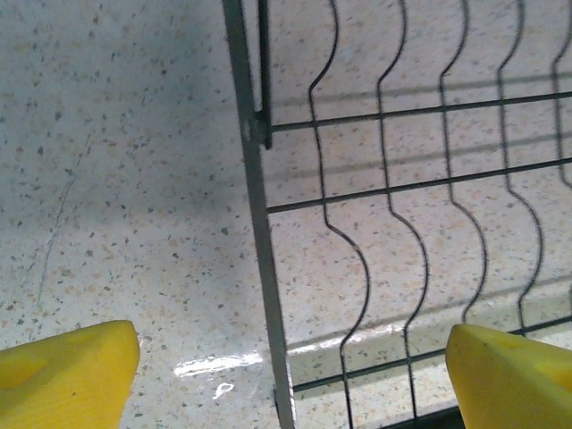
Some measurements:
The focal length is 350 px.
1. Camera distance of pixel (x=197, y=105)? (in cm)
17.7 cm
2. Estimate depth: pixel (x=364, y=81). (in cm)
19.4 cm
3. Pixel (x=426, y=292) nearer to the lens than pixel (x=36, y=79)? True or false?
false
4. Please tell me the depth of pixel (x=326, y=274) as seen from the camera. (in cm)
19.5 cm
5. How far is pixel (x=543, y=50) from where the picture was taken? (in cm)
21.5 cm
6. Find the depth of pixel (x=325, y=182). (in cm)
19.2 cm
